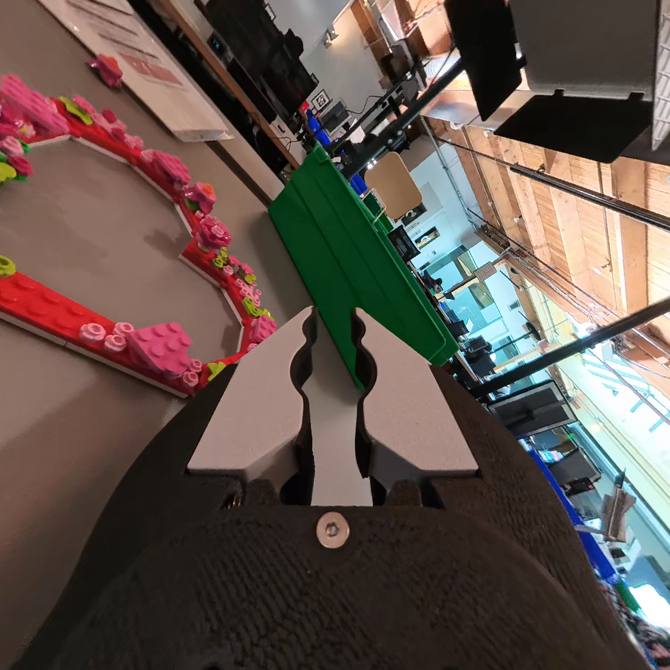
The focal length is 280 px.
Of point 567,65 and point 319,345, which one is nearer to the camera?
point 319,345

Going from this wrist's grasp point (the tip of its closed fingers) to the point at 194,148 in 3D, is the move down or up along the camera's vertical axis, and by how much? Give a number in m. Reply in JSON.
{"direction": "up", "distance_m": 0.183}

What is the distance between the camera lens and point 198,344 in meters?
0.160

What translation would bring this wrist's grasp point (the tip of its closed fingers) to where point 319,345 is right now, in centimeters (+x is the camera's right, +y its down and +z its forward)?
(-1.6, 2.4, 13.4)

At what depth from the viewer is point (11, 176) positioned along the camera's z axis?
0.361 feet

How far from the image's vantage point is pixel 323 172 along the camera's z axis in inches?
12.80

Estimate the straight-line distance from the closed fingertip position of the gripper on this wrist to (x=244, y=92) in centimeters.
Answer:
160.5

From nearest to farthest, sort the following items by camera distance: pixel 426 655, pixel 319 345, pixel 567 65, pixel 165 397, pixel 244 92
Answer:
pixel 426 655
pixel 165 397
pixel 319 345
pixel 567 65
pixel 244 92

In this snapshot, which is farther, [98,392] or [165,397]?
[165,397]

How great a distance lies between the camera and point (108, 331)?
11.5cm

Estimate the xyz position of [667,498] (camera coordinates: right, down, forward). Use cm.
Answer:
(504.2, 247.2, 425.9)

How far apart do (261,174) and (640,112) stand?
484mm

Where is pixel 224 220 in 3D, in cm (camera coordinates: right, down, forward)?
(-10.4, -10.8, 26.4)

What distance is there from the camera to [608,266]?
4.794 meters

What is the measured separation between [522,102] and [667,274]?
312.1cm

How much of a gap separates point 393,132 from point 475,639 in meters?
0.614

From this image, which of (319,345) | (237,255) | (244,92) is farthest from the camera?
(244,92)

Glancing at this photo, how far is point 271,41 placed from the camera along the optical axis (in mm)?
2053

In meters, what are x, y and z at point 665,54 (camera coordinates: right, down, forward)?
(0.271, -0.230, 0.231)

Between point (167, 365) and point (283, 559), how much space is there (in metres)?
0.095

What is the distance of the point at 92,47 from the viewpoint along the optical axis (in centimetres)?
23.4

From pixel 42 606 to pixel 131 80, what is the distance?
36.9cm

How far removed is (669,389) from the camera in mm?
4430

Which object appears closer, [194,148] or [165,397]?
[165,397]

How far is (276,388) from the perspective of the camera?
0.086 metres

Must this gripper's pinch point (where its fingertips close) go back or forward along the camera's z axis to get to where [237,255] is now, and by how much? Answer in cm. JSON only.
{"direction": "forward", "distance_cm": 9.6}

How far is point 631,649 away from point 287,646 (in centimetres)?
5.0
